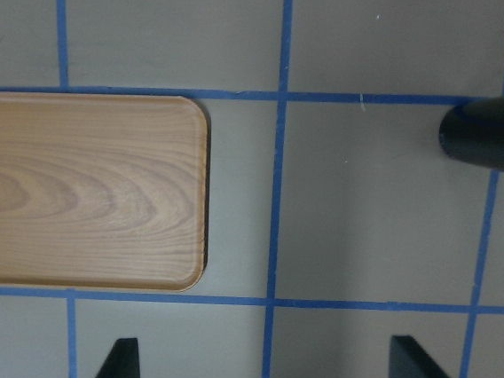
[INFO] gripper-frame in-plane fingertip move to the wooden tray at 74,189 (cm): left 19.3 and up 3.5
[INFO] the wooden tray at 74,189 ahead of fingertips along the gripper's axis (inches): 12.6
